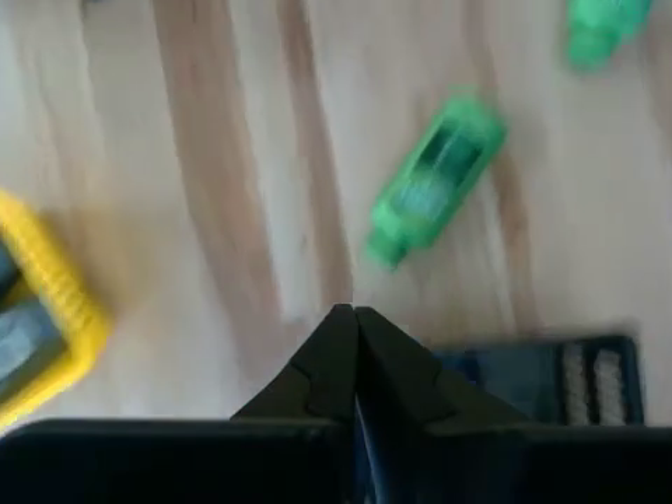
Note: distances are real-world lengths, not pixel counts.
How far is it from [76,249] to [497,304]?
0.813ft

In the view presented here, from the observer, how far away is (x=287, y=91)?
0.26m

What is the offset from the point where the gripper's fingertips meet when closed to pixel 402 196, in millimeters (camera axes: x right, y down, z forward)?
(30, -49, 128)

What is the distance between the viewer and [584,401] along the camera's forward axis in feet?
0.74

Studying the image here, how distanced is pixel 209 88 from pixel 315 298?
136 mm

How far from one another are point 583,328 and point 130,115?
0.944ft

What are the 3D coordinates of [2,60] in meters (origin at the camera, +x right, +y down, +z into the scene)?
(-0.196, -0.112, 0.254)

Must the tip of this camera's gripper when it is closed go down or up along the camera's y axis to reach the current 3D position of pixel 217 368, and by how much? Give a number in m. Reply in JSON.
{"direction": "down", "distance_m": 0.049}

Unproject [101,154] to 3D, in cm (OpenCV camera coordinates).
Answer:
(-13.7, -5.7, 25.7)

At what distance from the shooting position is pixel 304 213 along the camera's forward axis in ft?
0.85

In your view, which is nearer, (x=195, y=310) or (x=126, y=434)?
(x=126, y=434)

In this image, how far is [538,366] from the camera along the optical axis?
224mm

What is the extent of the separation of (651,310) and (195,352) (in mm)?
263

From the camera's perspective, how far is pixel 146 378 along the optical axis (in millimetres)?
262

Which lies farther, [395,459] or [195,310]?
[195,310]

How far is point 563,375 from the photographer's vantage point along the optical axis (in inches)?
8.85

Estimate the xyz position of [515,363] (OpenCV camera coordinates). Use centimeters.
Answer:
(8.7, 5.4, 22.4)

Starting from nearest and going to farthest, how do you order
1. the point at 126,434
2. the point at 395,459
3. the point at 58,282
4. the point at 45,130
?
the point at 126,434, the point at 395,459, the point at 58,282, the point at 45,130

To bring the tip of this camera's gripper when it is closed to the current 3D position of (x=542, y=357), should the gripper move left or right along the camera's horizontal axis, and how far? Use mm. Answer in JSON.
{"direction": "right", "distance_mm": 96}

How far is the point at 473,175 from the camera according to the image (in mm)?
246

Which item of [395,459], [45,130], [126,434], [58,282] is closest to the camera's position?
[126,434]

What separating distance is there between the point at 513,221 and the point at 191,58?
0.678 feet

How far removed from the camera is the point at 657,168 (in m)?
0.26

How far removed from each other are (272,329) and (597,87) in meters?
0.23

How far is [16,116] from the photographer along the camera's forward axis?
0.26m

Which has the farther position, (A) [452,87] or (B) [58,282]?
(A) [452,87]

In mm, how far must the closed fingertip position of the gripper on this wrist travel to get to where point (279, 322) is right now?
159
